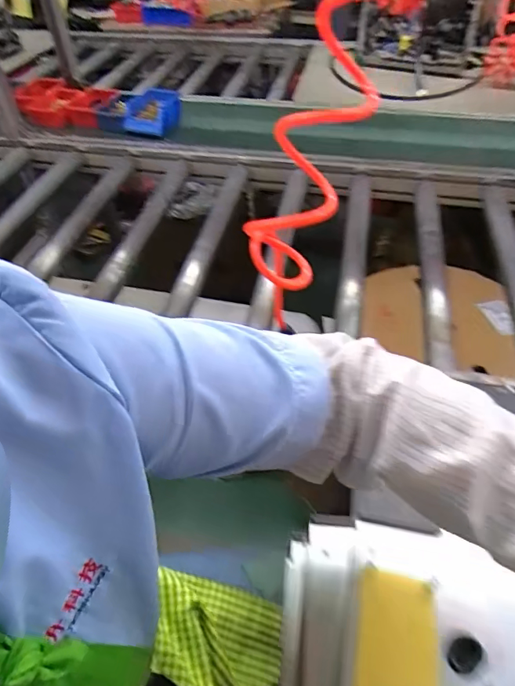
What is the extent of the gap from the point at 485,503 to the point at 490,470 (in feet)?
0.059

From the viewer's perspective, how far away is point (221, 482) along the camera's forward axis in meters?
1.340

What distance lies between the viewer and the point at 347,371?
0.290m

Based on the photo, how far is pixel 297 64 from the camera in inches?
70.14

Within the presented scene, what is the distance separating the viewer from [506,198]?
3.573 feet

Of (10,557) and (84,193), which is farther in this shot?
(84,193)

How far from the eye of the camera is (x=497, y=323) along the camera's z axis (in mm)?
1008

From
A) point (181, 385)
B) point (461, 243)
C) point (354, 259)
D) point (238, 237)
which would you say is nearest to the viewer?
point (181, 385)

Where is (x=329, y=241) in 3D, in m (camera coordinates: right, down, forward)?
(0.303, -0.431, 1.962)

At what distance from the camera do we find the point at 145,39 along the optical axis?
186.1 cm

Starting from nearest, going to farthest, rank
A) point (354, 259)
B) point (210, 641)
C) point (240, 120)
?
1. point (210, 641)
2. point (354, 259)
3. point (240, 120)

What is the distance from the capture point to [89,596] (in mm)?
248

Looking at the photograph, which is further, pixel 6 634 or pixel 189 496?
pixel 189 496

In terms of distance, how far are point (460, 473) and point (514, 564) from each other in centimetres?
4.9

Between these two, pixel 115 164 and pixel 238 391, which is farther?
pixel 115 164

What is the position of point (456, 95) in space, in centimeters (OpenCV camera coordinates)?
(60.5, -75.5, 141.1)

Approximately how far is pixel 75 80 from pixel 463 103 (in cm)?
116.2

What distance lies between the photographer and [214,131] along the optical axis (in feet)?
4.208

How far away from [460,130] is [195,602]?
131.6 centimetres

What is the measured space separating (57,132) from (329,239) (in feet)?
3.677

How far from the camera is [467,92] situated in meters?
1.435

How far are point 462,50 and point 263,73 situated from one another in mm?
744

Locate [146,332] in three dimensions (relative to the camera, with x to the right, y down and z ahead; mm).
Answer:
(-60, -5, 251)
